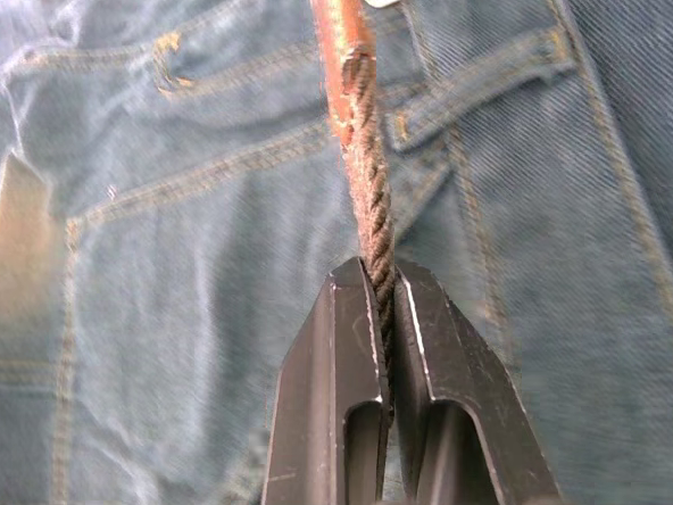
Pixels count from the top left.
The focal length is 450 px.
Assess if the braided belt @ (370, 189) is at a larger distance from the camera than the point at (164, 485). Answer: no
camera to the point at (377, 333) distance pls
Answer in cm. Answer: 7.1 centimetres
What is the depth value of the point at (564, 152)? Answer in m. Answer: 0.117 metres
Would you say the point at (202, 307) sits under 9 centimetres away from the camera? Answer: no
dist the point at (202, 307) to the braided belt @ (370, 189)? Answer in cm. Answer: 11.4 centimetres
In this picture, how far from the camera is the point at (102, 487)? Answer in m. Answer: 0.185 metres
